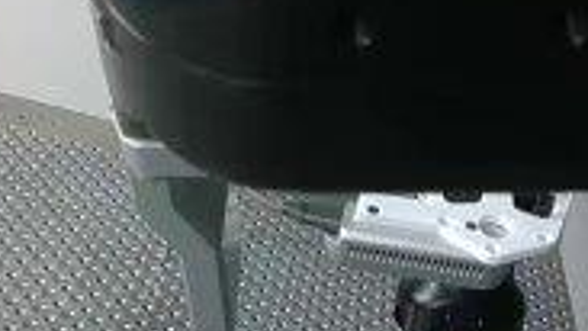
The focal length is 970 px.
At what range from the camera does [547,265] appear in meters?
0.91

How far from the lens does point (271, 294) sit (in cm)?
77.0

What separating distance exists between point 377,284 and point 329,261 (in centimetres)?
4.6

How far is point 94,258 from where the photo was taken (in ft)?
2.49

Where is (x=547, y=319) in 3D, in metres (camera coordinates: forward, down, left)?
(0.827, 0.133, -0.219)

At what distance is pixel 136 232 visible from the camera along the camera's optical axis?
80.6 centimetres

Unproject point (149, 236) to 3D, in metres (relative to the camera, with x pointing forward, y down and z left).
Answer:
(0.805, 0.058, 0.119)

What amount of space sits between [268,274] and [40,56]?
2.626ft

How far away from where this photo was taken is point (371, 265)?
18.26 inches

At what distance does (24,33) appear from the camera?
4.778ft

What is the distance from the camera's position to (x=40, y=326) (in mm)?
674

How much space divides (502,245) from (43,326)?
366 mm

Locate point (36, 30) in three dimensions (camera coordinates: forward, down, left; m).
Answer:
(1.451, -0.191, 0.368)

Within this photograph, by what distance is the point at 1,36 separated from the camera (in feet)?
4.79

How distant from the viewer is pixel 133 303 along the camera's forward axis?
719 millimetres
